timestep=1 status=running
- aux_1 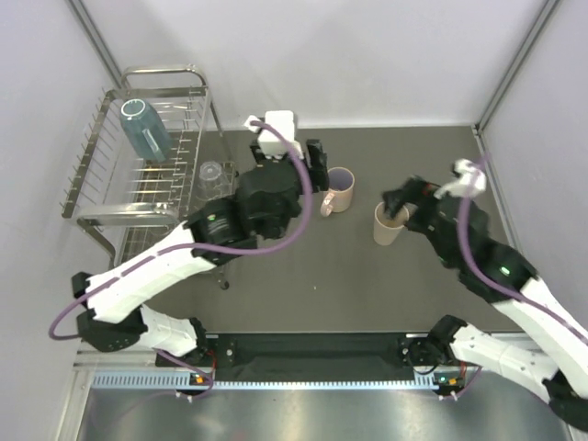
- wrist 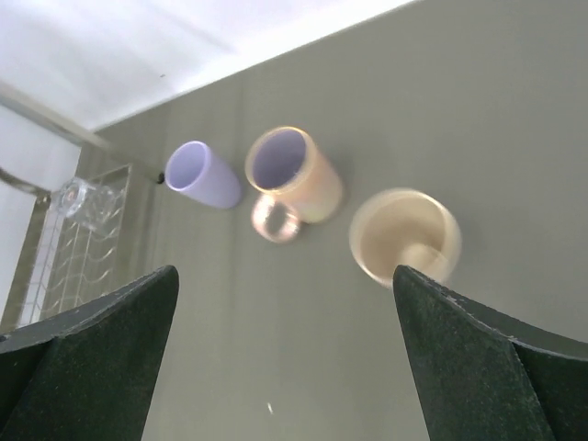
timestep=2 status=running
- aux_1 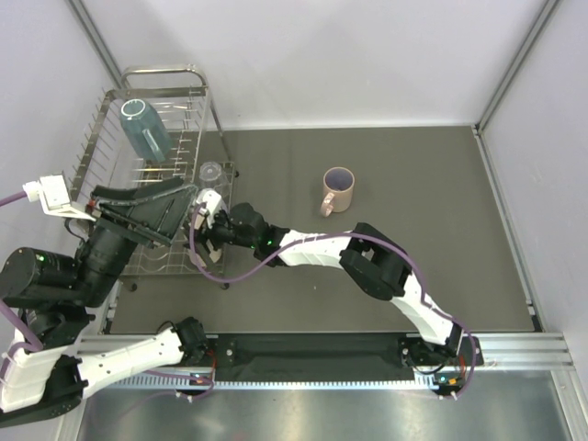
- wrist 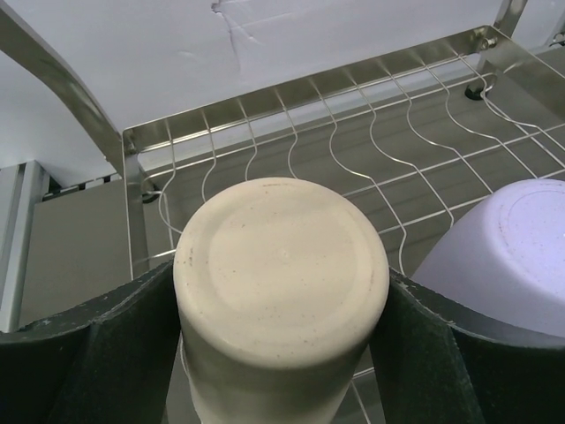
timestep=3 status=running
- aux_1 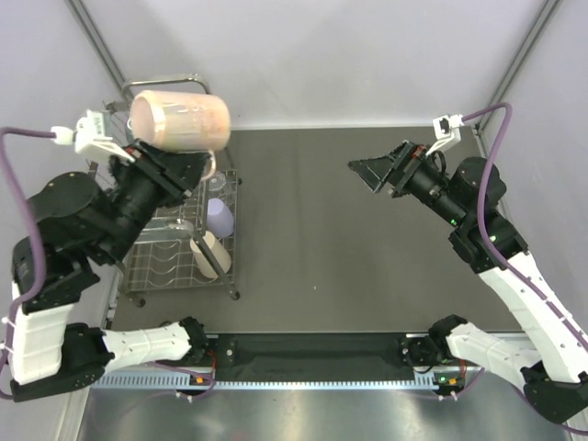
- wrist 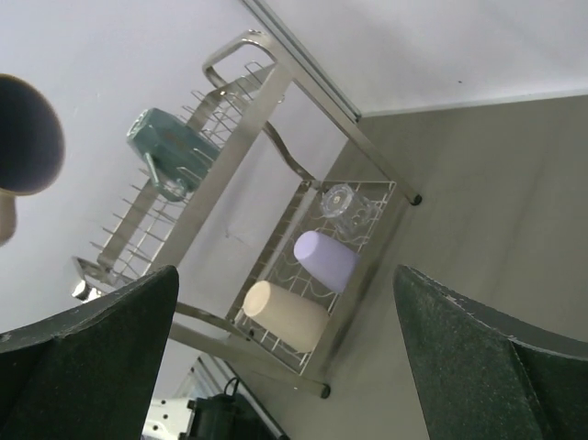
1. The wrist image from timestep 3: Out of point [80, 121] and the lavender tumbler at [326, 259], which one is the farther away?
Point [80, 121].
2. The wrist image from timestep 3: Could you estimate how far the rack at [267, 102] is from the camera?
~474 millimetres.
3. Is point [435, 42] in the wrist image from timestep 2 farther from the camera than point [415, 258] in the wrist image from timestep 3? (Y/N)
N.
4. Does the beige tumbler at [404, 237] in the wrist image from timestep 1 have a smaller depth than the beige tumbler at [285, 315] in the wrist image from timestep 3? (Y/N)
Y.
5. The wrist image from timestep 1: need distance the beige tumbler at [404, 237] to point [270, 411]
~270 millimetres.
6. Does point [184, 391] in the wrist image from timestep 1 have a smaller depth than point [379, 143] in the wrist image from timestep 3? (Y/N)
Y.
